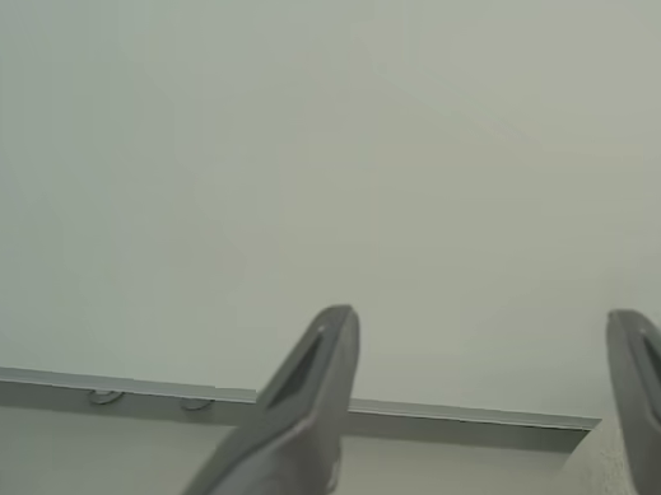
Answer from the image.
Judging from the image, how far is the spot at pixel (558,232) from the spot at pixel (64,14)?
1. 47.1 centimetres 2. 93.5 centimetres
1
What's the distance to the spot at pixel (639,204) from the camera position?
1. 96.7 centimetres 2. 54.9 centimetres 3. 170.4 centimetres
2
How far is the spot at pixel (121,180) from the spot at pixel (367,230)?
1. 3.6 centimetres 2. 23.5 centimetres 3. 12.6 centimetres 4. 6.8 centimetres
2
